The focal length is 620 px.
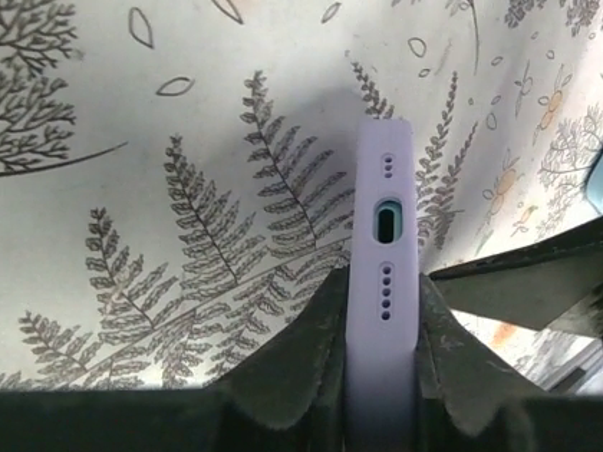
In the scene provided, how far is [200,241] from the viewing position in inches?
5.13

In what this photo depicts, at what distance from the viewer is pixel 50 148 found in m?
0.098

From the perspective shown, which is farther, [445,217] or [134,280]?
[445,217]

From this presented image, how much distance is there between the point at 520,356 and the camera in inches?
15.28

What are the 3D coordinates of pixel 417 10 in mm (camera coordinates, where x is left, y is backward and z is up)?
(-27, -141, 51)

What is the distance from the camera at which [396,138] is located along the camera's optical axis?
0.126 meters

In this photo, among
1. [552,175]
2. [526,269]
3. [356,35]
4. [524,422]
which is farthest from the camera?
[552,175]

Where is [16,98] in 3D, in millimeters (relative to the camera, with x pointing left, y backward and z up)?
(39, -91, 18)

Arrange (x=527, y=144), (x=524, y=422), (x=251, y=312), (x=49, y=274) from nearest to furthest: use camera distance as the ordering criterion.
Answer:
(x=524, y=422)
(x=49, y=274)
(x=251, y=312)
(x=527, y=144)

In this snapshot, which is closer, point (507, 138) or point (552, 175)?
point (507, 138)

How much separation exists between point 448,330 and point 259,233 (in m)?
0.056

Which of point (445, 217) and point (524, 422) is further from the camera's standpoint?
point (445, 217)

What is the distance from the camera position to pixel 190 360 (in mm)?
147

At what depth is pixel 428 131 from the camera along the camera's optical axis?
0.171m

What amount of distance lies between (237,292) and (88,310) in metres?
0.037

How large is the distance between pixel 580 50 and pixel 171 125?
17.6 centimetres

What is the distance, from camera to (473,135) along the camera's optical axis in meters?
0.191

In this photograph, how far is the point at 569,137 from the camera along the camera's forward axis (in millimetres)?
256

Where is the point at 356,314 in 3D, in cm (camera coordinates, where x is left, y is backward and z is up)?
(-0.9, -10.0, -1.4)

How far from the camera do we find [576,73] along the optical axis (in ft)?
0.750

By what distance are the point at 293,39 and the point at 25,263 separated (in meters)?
0.061

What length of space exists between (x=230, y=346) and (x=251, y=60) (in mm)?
72

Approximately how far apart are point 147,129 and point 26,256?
2.7cm
